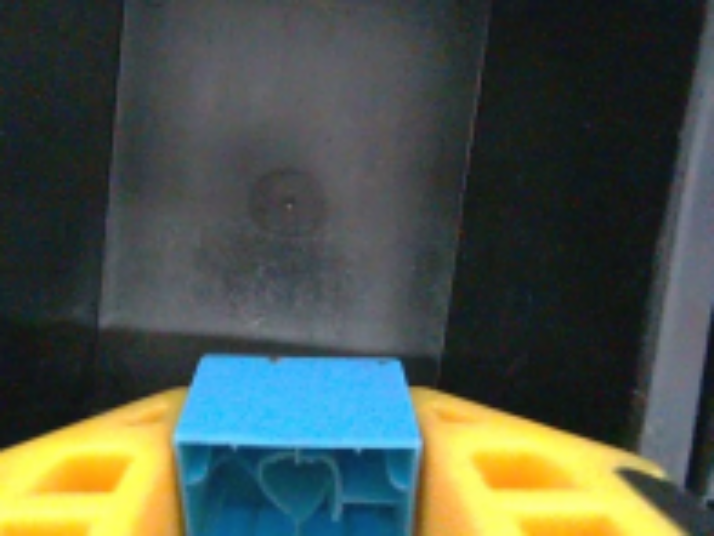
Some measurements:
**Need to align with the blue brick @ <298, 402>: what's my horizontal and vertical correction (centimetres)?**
It needs 0.0 cm to the left and 1.6 cm up.

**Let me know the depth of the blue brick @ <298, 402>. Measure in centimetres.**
The blue brick @ <298, 402> sits about 7.5 cm away.

